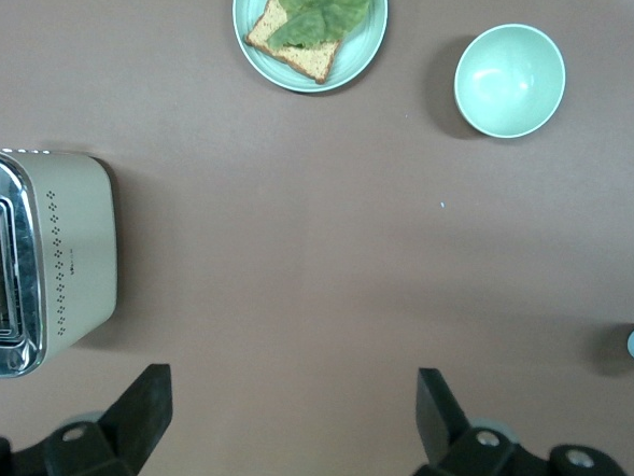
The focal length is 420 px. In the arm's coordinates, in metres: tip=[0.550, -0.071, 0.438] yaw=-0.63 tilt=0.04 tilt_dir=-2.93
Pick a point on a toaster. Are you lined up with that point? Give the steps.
Toaster: pixel (43, 207)
Spot straight below the gripper: (322, 239)
Error right in the picture ≈ -0.298 m
Error up in the picture ≈ 0.060 m
Picture right, in the arm's axes = (cos(yaw), sin(yaw)) = (cos(-0.63), sin(-0.63)) = (0.808, -0.589)
Picture up, in the arm's axes = (-sin(yaw), cos(yaw)) = (0.589, 0.808)
Move = error right · picture right + error up · picture up = -0.298 · (0.808, -0.589) + 0.060 · (0.589, 0.808) = (-0.205, 0.224) m
New position = tip + move = (0.550, -0.071) + (-0.205, 0.224) = (0.345, 0.153) m
Distance to move = √((-0.205)² + 0.224²) = 0.304 m
Lined up (within 0.02 m)? 0.304 ≥ 0.02, so no
